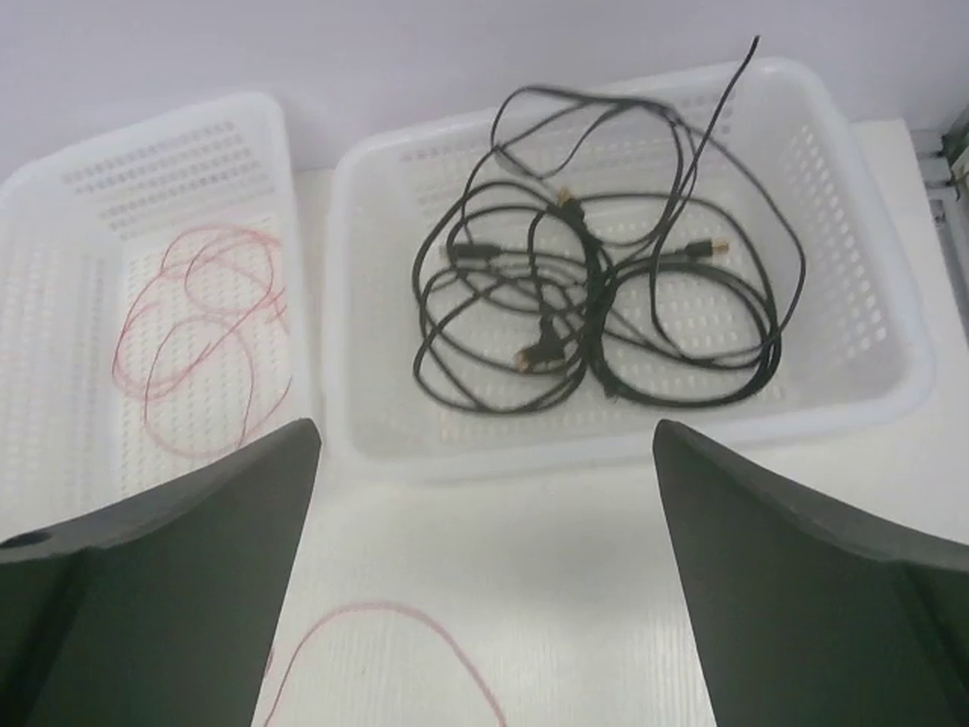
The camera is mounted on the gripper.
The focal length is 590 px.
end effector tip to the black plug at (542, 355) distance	31.0 centimeters
